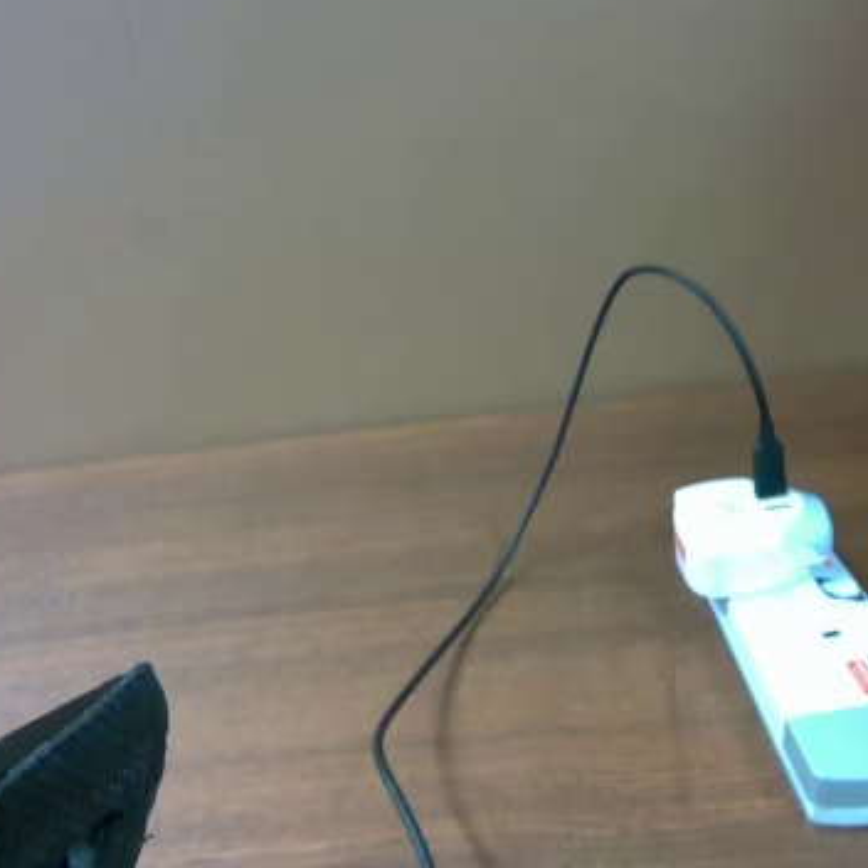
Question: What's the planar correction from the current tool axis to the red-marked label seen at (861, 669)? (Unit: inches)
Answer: The gripper should go 4.7 inches right and 5.7 inches down.

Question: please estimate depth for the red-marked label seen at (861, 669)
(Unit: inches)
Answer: I'd say 12.2 inches.

